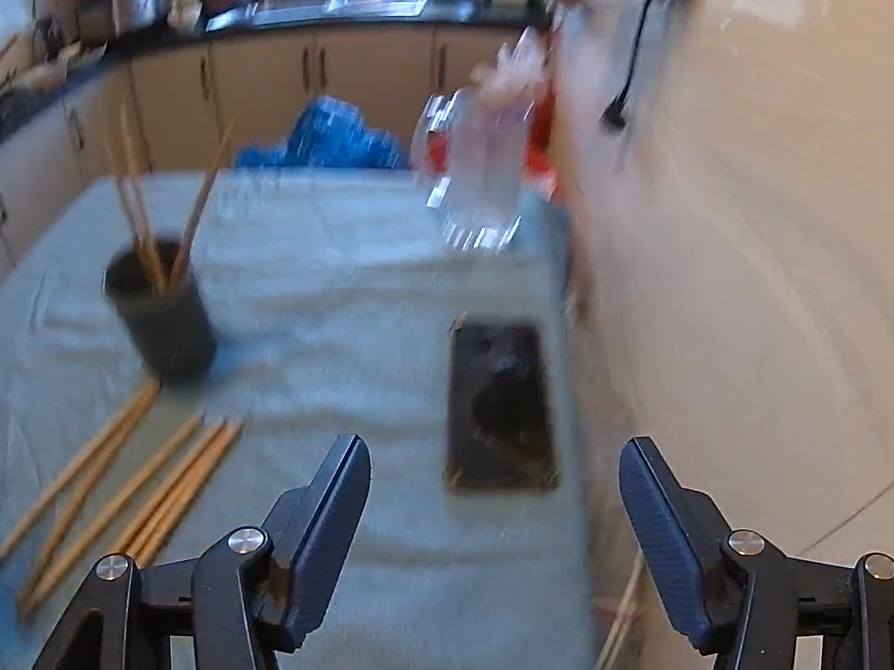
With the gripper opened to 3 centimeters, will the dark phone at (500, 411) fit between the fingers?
nope
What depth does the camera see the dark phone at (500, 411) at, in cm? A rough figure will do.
36 centimeters
